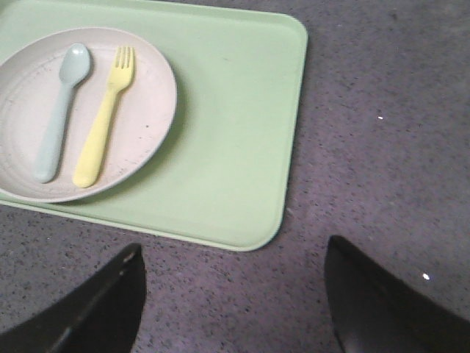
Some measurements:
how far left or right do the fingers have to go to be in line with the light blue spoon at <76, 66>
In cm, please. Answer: 16.9 centimeters left, approximately.
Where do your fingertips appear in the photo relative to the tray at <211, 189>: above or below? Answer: The fingertips appear below the tray at <211, 189> in the photo.
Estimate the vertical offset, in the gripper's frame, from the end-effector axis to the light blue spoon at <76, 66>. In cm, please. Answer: Move the gripper 3.6 centimeters up.
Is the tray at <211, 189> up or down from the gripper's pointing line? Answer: Go down.
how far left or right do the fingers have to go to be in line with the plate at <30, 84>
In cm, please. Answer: 21.7 centimeters left, approximately.
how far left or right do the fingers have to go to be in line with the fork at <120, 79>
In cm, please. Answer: 12.2 centimeters left, approximately.
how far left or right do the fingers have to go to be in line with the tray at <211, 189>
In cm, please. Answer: 2.4 centimeters left, approximately.
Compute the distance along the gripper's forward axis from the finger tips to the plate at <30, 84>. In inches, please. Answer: Roughly 11.4 inches ahead of the tips.
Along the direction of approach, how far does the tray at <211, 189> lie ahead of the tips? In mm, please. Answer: 199 millimeters in the pointing direction.
